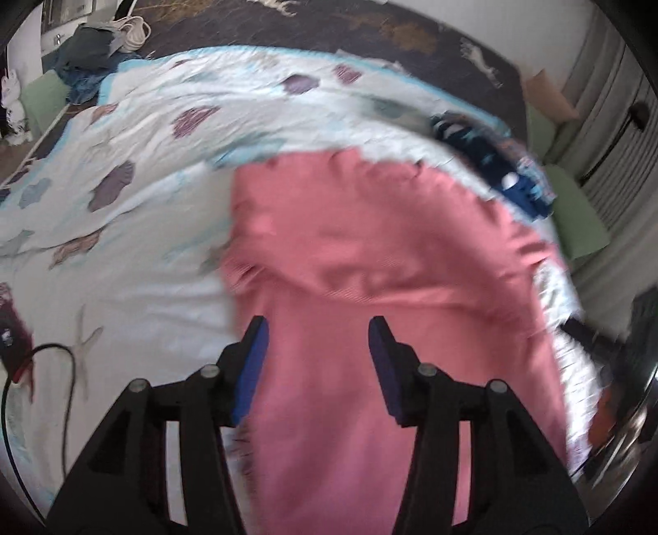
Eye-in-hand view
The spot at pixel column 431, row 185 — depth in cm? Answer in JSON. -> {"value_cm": 31.9}
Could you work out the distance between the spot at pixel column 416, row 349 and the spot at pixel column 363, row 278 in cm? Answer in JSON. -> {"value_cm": 7.2}
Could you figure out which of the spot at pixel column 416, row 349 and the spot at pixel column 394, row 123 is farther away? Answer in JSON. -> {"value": "spot at pixel column 394, row 123"}
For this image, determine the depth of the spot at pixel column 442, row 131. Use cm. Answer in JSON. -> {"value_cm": 55.9}
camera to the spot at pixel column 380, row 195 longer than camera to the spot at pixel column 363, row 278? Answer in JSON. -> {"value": true}
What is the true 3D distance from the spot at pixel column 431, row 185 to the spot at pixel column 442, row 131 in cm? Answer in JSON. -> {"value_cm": 38.3}
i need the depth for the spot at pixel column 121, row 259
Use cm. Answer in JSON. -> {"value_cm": 22.2}
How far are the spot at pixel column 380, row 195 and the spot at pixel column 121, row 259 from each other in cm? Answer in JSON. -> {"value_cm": 30.7}
